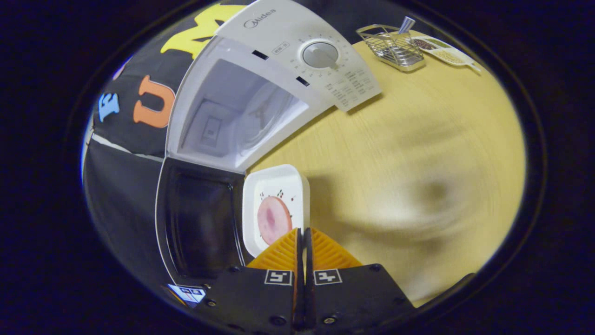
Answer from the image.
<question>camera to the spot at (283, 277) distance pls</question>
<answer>6 cm</answer>
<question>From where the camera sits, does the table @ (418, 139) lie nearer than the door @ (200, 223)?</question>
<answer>yep</answer>
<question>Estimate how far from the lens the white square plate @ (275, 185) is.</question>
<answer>21 cm</answer>
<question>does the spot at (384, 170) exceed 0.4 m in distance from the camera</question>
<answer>nope</answer>
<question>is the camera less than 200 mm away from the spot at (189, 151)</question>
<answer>nope</answer>
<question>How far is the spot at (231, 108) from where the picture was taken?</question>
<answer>43 cm</answer>
